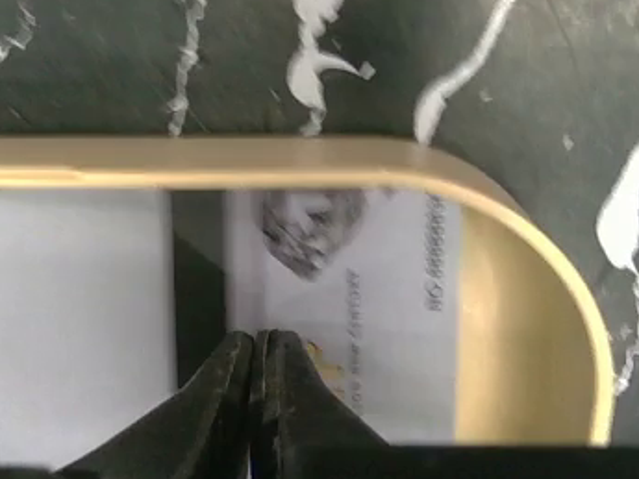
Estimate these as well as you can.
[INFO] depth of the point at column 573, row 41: 14.0 centimeters.
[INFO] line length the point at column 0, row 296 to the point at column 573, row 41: 12.8 centimeters.
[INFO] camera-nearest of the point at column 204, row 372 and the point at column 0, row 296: The point at column 204, row 372.
